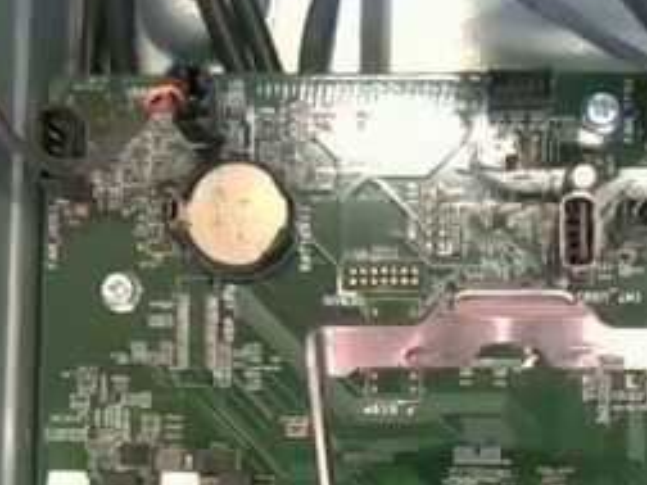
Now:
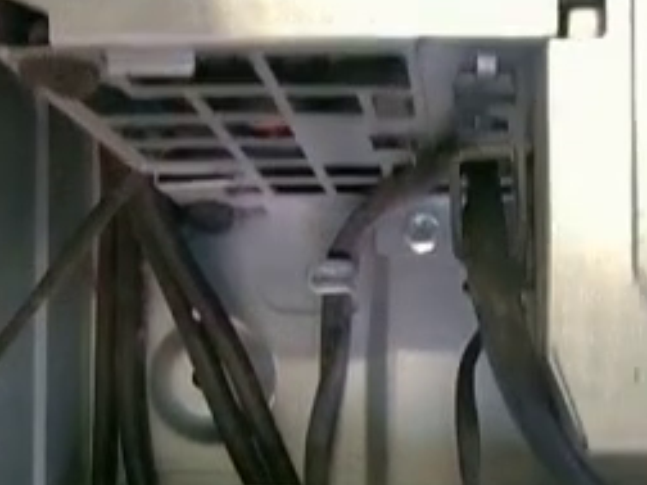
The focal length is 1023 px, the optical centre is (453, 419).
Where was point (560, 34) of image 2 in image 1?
out of view
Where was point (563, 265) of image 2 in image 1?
out of view
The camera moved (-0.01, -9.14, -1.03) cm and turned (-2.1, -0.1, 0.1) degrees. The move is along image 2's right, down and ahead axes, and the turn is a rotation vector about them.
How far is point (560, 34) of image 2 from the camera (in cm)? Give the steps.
Match in image 1: out of view, so can't triangulate
Depth by eye ≈ 13.2 cm
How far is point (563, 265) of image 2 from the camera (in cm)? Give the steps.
Match in image 1: out of view, so can't triangulate
Depth by eye ≈ 12.8 cm
